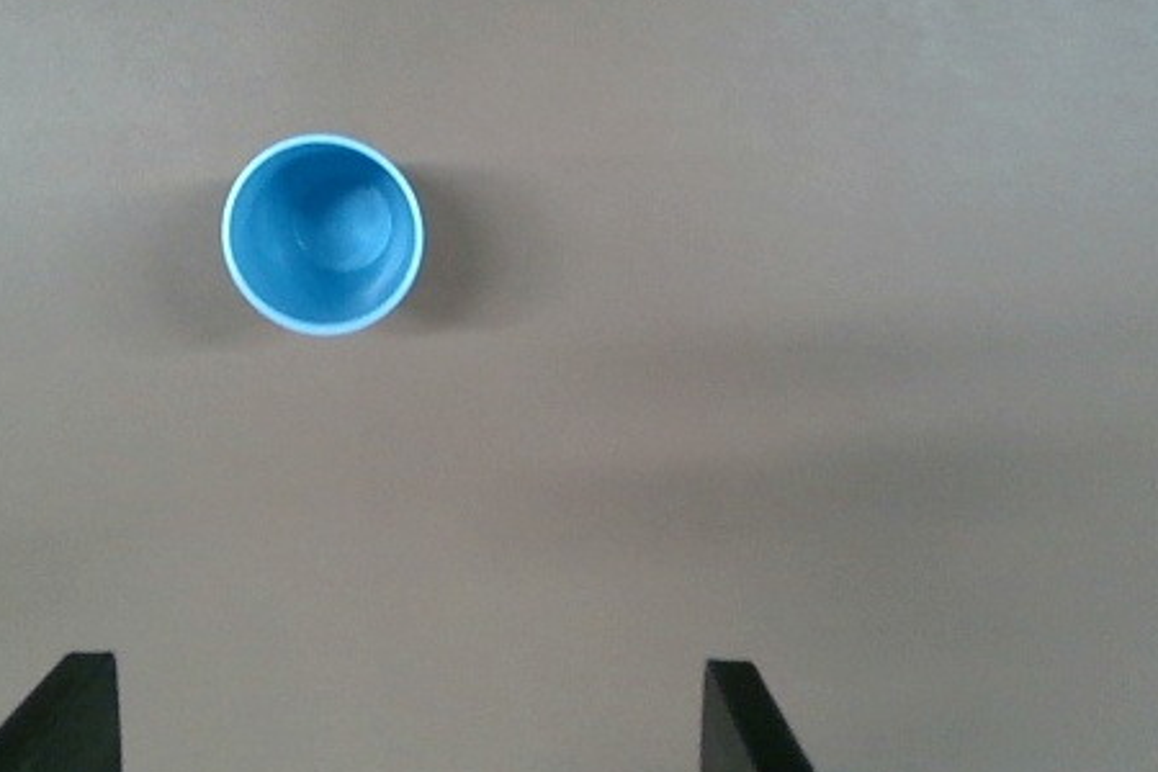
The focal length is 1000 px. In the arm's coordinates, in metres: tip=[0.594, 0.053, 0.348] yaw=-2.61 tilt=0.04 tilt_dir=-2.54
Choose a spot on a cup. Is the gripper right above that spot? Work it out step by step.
Cup: pixel (320, 217)
Going straight down, the gripper lands at: (429, 358)
Error right in the image ~ -0.053 m
Error up in the image ~ 0.072 m
Image right, in the arm's axes = (cos(yaw), sin(yaw)) = (cos(-2.61), sin(-2.61)) = (-0.862, -0.507)
Image up, in the arm's axes = (-sin(yaw), cos(yaw)) = (0.507, -0.862)
Move = error right * image right + error up * image up = -0.053 * (-0.862, -0.507) + 0.072 * (0.507, -0.862) = (0.082, -0.035) m
Target = tip + move = (0.594, 0.053) + (0.082, -0.035) = (0.676, 0.018) m
Distance to move = sqrt(0.082**2 + (-0.035)**2) = 0.089 m
Lined up (within 0.02 m)? 0.089 >= 0.02, so no
